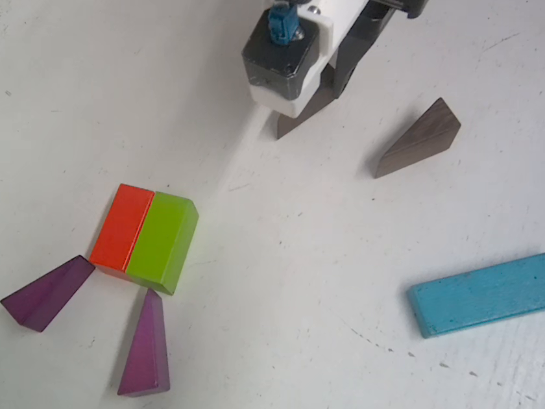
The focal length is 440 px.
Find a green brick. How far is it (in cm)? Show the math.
Pixel: (163, 241)
Edge pixels: (148, 286), (178, 197)
Span in pixels = √((178 − 148)² + (286 − 197)²) = 94 px
Actual span ≈ 6.1 cm
Depth = focal length × actual span / span in pixels = 440 × 6.1 / 94 = 28.6 cm
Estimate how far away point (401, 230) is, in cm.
30.4
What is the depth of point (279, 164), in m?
0.343
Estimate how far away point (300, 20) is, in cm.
21.6
